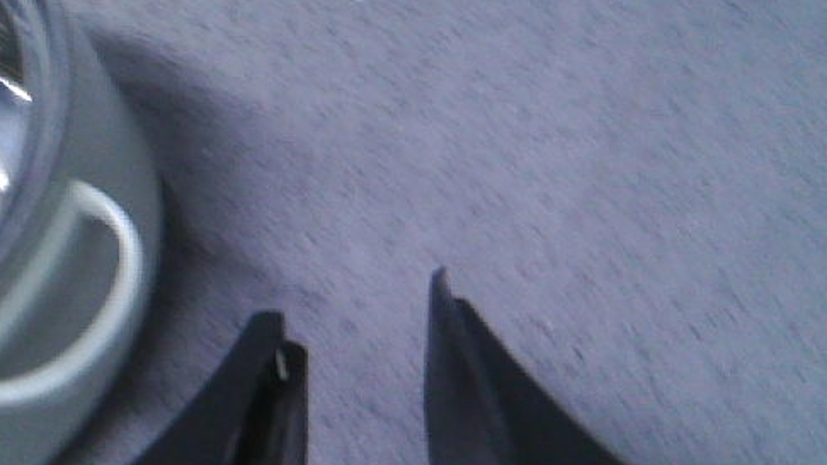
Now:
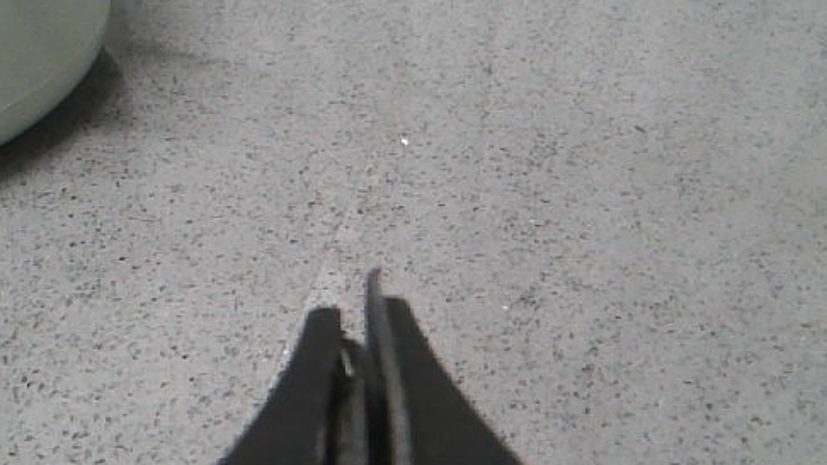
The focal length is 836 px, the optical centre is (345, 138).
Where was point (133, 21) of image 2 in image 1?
[197, 196]
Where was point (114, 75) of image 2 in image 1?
[168, 315]
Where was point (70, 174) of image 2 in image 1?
out of view
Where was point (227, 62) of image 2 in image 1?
[307, 301]
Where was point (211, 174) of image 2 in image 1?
out of view
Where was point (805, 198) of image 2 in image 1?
out of view
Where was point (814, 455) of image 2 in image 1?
out of view
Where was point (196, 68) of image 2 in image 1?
hidden
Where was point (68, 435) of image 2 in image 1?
out of view
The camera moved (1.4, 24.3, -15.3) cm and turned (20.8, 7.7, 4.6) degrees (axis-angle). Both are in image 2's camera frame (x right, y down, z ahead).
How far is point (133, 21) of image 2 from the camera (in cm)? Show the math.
In image 1: (197, 196)
Lens distortion: small
With the camera's turn undone = (197, 196) rotated by (-20.8, -7.7, -4.6) degrees = (74, 551)
Shift in y = 551 - 21 = 530 px
Pixels from centre = 551 - 138 = 413 px
Depth = (focal length · move down - pixels from centre · move ahead) / shift = (836 · 24.3 - 413 · (-15.3)) / 530 = (20314.8 - (-6318.9)) / 530 = 26633.7 / 530 = 50.3 cm
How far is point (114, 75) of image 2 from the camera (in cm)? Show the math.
In image 1: (168, 315)
Lens distortion: small
With the camera's turn undone = (168, 315) rotated by (-20.8, -7.7, -4.6) degrees = (36, 716)
Shift in y = 716 - 75 = 641 px
Pixels from centre = 716 - 138 = 578 px
Depth = (focal length · move down - pixels from centre · move ahead) / shift = (836 · 24.3 - 578 · (-15.3)) / 641 = (20314.8 - (-8843.4)) / 641 = 29158.2 / 641 = 45.5 cm
